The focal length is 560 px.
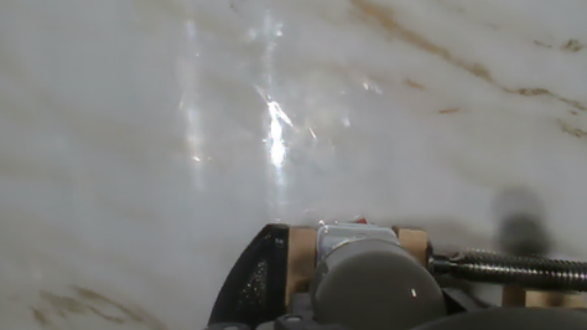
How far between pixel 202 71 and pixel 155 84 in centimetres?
2.8

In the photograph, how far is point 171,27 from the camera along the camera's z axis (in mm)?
316

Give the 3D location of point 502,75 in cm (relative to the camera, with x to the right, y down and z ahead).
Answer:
(11.6, -5.0, 31.6)

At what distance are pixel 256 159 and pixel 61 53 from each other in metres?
0.126

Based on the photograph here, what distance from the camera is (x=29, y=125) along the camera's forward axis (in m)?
0.313

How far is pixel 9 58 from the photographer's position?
1.033 ft

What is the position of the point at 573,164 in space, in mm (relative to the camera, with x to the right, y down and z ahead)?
(154, 0, 314)

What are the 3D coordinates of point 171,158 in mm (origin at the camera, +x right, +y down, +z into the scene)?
(-69, -4, 313)

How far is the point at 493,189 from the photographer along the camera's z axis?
31.3cm

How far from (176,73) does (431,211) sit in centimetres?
16.2

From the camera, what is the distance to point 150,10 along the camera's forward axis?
317 mm

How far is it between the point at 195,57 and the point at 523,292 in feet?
0.703

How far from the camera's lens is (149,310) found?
308mm

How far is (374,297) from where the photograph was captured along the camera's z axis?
0.197m

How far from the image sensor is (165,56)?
31.6 cm

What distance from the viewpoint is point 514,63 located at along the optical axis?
0.316m

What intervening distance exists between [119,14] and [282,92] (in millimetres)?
102

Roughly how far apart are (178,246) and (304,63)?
12.4cm
